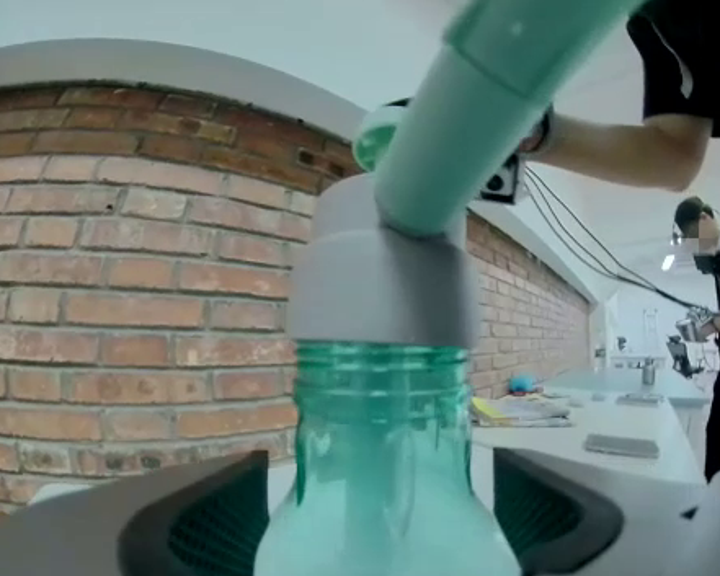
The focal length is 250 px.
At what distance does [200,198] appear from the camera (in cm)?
40.3

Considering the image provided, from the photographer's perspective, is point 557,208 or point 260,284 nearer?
point 260,284

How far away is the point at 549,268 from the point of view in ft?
4.34

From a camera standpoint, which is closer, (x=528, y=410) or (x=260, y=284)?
(x=260, y=284)

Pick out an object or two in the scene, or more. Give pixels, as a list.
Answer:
- bottle (379, 568)

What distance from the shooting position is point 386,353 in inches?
3.10

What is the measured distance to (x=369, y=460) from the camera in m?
0.07

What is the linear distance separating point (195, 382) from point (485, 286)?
88.8 centimetres

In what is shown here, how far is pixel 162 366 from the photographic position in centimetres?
32.0

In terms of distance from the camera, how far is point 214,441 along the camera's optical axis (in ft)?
1.08

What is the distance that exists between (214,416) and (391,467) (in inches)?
15.60

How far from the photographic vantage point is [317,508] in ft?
0.22

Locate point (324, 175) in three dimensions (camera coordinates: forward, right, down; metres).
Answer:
(0.548, -0.082, -0.254)

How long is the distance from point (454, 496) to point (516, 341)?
1084 mm

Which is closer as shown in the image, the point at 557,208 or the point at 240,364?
the point at 240,364

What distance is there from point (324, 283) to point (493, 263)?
38.34 inches

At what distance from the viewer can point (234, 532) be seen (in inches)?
2.42

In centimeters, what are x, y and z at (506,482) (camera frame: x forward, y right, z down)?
(7.2, 6.1, 8.0)
